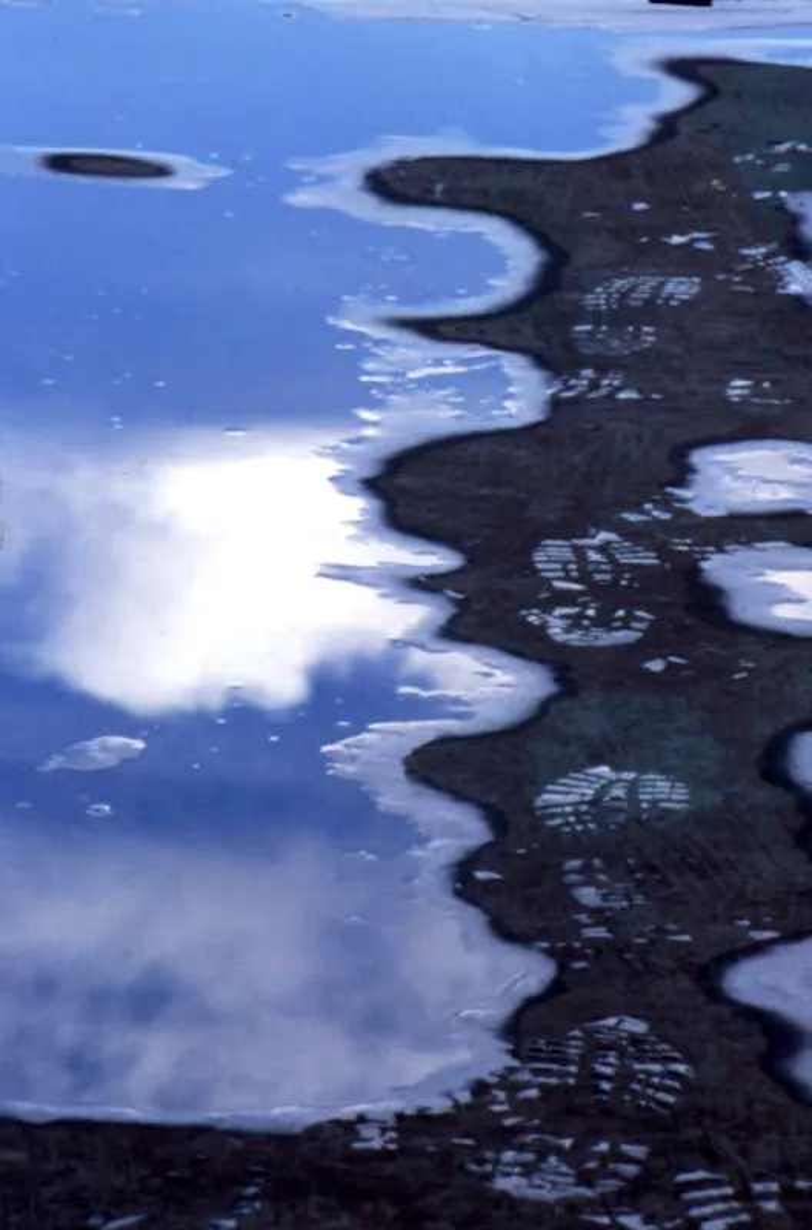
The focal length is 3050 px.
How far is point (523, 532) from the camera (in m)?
2.41
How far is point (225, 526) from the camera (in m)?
2.44
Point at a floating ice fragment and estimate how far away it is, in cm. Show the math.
Pixel: (96, 754)
Opposite edges: (40, 766), (145, 744)
Size in the image = √((145 - 40)² + (766 - 744)²) = 107 px
True size ≈ 7.5 cm
Distance from the camera = focal length × true size / size in the image = 3050 × 7.5 / 107 = 213.8 cm
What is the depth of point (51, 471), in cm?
251.7
